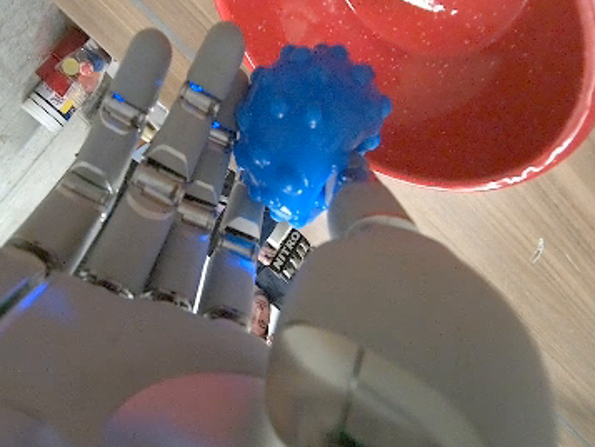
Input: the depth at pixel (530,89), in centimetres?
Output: 16.8 centimetres
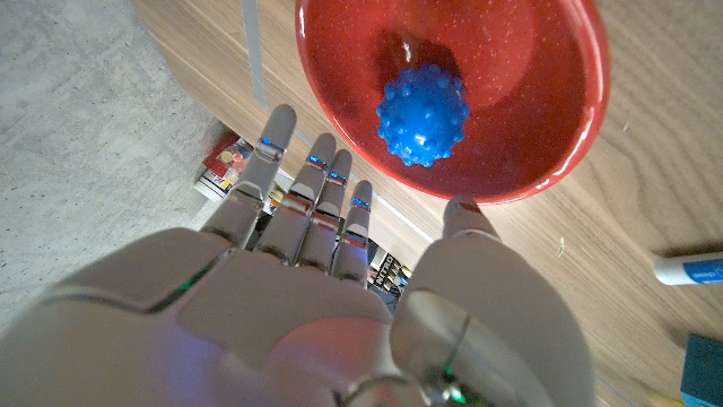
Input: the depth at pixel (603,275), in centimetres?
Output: 25.0 centimetres
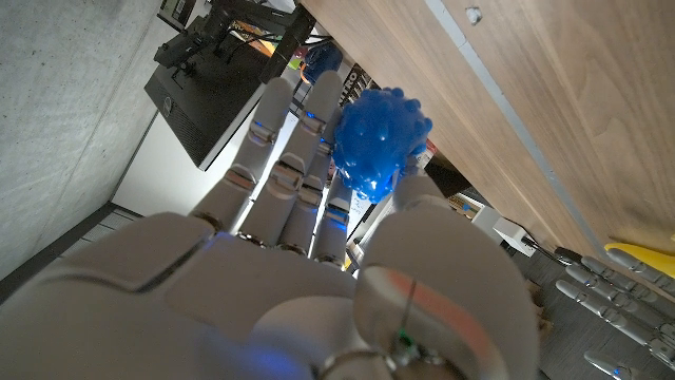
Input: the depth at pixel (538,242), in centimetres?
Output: 73.8 centimetres
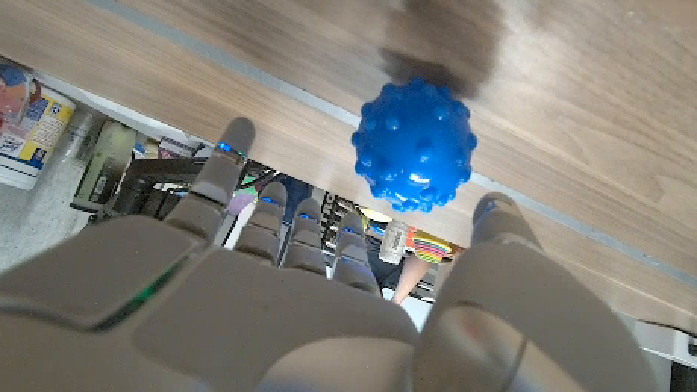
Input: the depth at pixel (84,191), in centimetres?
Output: 85.7 centimetres
